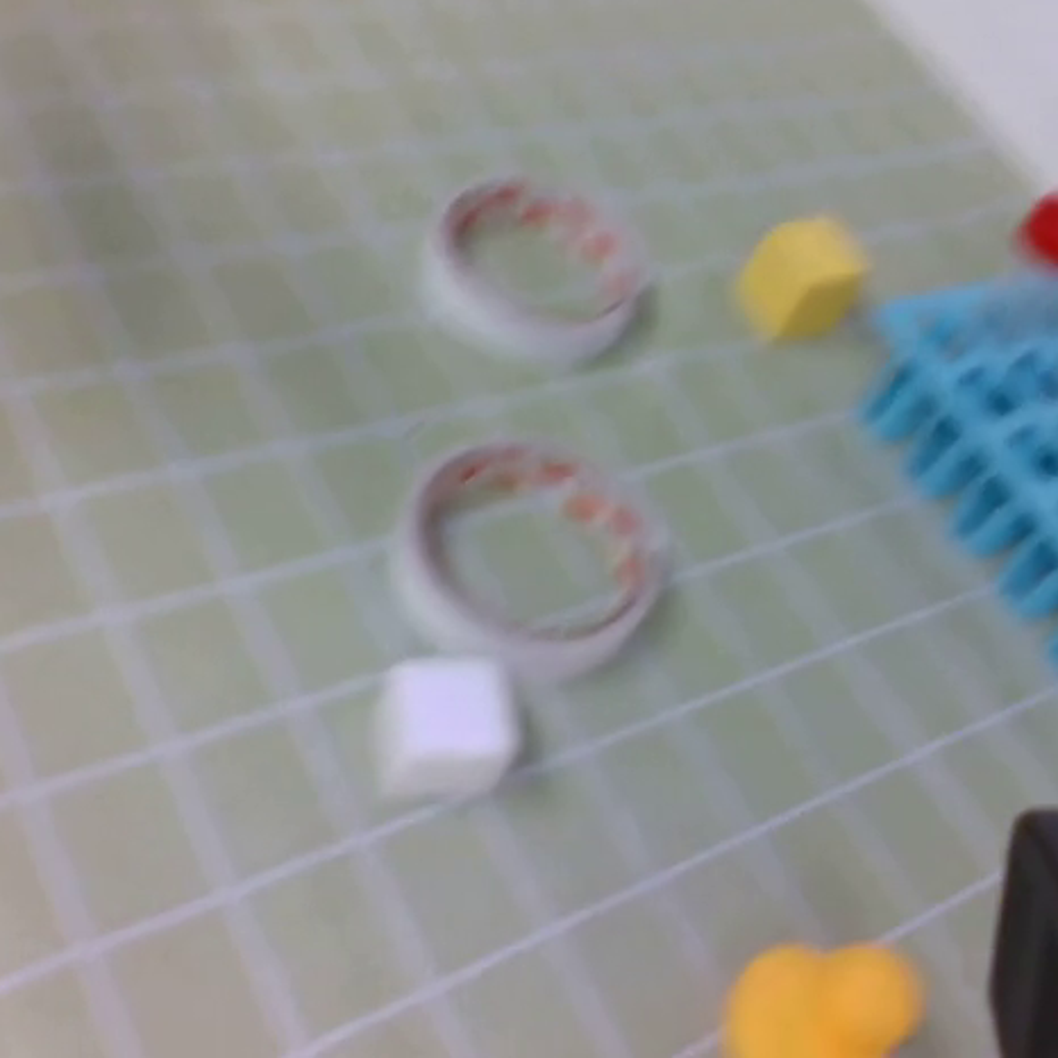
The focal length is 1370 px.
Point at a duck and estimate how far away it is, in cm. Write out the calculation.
Position in the image: (818, 1006)
Opposite edges: (727, 1001), (922, 1001)
Size in pixels = 922 - 727 = 195 px
Real size ≈ 5.5 cm
Depth = focal length · real size / size in pixels = 1370 · 5.5 / 195 = 38.6 cm
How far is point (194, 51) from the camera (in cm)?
60.2
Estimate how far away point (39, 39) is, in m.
0.57
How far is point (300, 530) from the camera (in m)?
0.47
